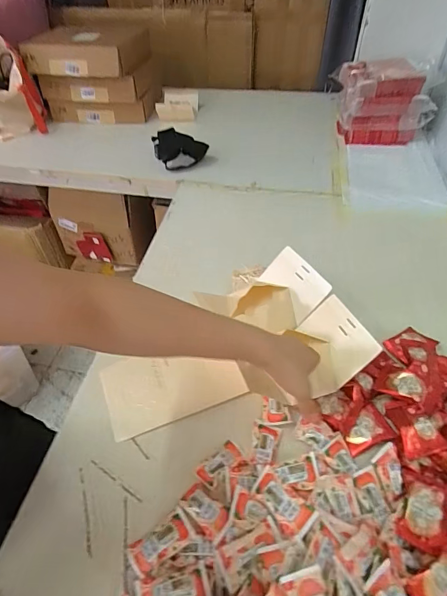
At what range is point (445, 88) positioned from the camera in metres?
1.006

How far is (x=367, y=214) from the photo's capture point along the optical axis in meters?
0.907

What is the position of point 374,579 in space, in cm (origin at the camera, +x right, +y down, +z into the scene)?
(15.1, 28.2, 42.3)

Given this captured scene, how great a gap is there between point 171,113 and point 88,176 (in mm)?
366

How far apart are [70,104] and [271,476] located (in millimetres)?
1257

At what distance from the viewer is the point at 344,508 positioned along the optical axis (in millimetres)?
480

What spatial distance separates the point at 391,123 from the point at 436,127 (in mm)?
144

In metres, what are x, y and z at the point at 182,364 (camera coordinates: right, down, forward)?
(-0.069, 0.104, 0.619)

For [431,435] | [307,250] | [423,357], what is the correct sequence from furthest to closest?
1. [307,250]
2. [423,357]
3. [431,435]

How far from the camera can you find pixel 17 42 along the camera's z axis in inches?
39.01

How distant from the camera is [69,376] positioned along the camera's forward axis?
139.6cm

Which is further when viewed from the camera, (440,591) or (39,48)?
(39,48)

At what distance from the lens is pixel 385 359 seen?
0.607 meters

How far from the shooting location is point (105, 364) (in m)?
0.609

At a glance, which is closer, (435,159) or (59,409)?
(435,159)

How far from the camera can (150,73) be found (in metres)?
1.195

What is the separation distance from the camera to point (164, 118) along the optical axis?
46.40 inches

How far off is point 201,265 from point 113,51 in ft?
2.303

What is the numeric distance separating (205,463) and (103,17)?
5.248ft

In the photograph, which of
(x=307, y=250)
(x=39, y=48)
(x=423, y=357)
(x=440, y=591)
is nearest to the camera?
(x=440, y=591)

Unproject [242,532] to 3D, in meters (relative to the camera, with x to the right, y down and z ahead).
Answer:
(0.019, 0.268, 0.466)

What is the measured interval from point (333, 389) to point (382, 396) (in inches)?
3.08

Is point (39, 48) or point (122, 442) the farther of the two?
point (39, 48)
